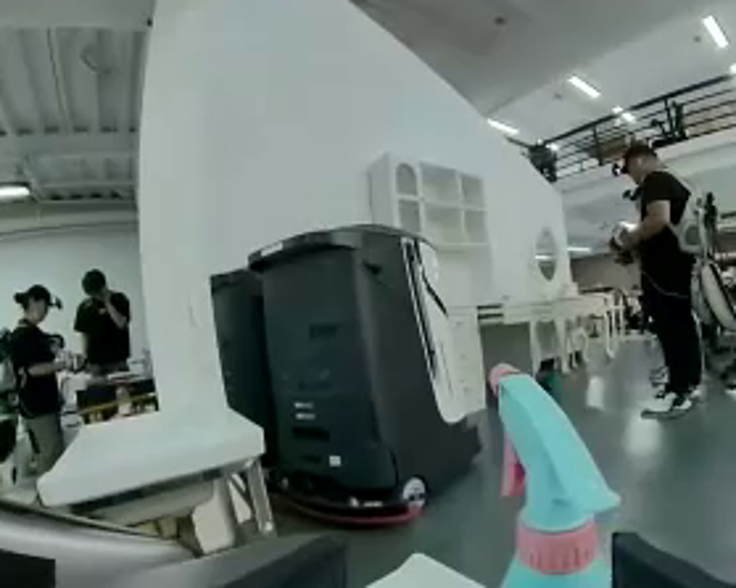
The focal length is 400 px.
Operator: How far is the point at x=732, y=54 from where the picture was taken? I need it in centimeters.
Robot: Approximately 382 cm.
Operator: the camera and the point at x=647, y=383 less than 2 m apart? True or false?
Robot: False
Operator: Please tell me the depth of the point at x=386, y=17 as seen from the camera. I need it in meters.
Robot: It's 5.72 m away.
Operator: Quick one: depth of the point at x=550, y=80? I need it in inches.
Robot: 234 in.
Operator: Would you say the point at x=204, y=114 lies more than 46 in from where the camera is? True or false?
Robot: True
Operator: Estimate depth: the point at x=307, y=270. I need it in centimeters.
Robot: The depth is 143 cm.
